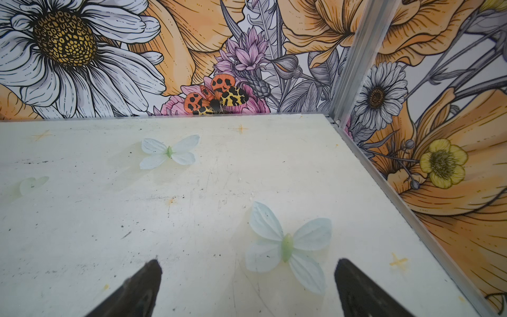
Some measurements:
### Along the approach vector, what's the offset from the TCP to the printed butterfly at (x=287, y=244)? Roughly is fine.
Approx. 8 centimeters

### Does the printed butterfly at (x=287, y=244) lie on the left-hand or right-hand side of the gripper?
Right

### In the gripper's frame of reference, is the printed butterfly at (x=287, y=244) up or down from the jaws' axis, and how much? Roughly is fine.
8 centimeters down

